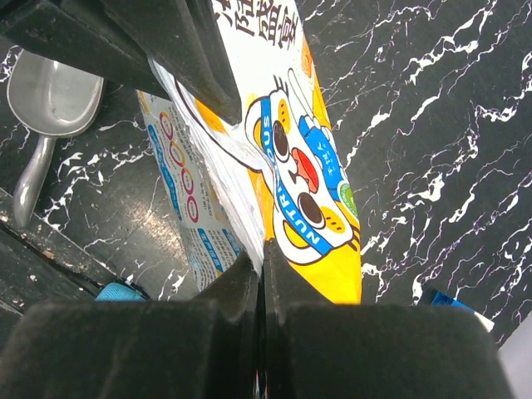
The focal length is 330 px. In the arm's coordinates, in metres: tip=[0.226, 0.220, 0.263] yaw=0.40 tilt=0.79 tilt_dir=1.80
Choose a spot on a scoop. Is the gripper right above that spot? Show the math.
Scoop: at (54, 97)
Going straight down, the gripper lands at: (230, 200)
Gap right in the image ~ -0.186 m
Gap up in the image ~ 0.112 m
Image right, in the arm's axes = (cos(yaw), sin(yaw)) = (cos(0.40), sin(0.40)) = (0.921, 0.389)
Image up, in the arm's axes = (-sin(yaw), cos(yaw)) = (-0.389, 0.921)
Move = gap right * image right + gap up * image up = -0.186 * (0.921, 0.389) + 0.112 * (-0.389, 0.921) = (-0.215, 0.031) m
Goal = tip + move = (0.226, 0.220) + (-0.215, 0.031) = (0.011, 0.251) m
Length of the move = sqrt((-0.215)**2 + 0.031**2) = 0.217 m
Lined up (within 0.02 m)? 0.217 >= 0.02, so no
